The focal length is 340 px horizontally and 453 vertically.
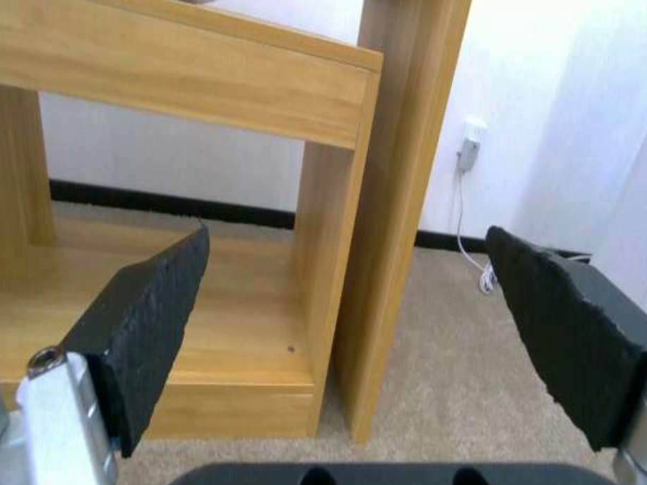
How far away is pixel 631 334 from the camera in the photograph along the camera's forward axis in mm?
74

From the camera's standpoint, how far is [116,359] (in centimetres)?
6.9

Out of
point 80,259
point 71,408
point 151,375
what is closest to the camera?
point 71,408

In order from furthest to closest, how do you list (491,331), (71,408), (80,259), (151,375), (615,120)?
(615,120) → (491,331) → (80,259) → (151,375) → (71,408)

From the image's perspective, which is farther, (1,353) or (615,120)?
(615,120)

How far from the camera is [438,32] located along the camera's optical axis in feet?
1.318

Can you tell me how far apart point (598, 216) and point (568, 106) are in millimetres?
442

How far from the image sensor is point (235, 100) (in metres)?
0.388

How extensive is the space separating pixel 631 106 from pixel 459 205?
0.696 meters

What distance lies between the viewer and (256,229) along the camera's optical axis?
3.748 feet

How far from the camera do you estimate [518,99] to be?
1169mm

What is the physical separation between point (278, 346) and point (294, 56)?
385 mm

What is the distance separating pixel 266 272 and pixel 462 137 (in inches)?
31.55

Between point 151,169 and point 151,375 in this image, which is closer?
point 151,375

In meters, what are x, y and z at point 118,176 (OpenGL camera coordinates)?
(-0.630, 0.151, -1.032)

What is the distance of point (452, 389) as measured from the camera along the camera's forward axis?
0.768 meters

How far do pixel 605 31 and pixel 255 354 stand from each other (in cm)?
138.2

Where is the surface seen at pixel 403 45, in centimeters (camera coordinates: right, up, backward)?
(11.7, 21.5, -49.4)

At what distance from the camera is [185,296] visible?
0.331 feet

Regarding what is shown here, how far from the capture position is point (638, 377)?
0.238ft

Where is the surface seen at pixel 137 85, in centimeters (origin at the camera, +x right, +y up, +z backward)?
(-20.3, 12.8, -36.7)

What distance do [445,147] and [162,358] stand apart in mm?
1221

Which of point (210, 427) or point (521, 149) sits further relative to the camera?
point (521, 149)
